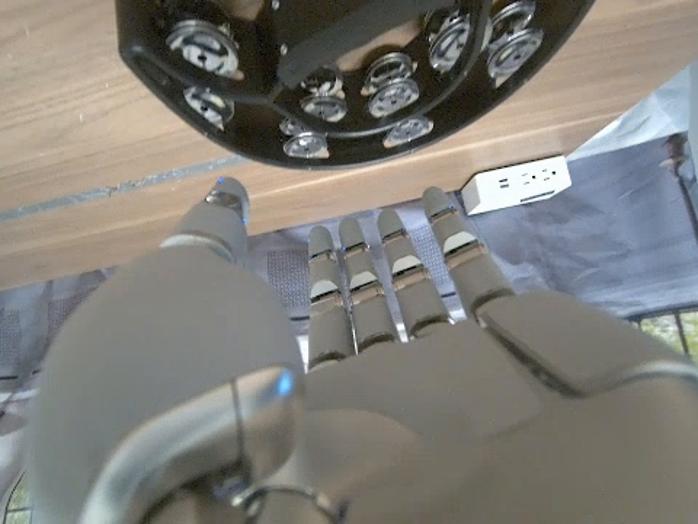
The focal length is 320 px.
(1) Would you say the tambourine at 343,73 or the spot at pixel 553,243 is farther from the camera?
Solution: The spot at pixel 553,243.
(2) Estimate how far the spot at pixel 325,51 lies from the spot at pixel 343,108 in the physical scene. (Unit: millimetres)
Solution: 65 millimeters.
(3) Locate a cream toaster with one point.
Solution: Not found.
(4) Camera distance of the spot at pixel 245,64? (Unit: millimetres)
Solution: 172 millimeters.
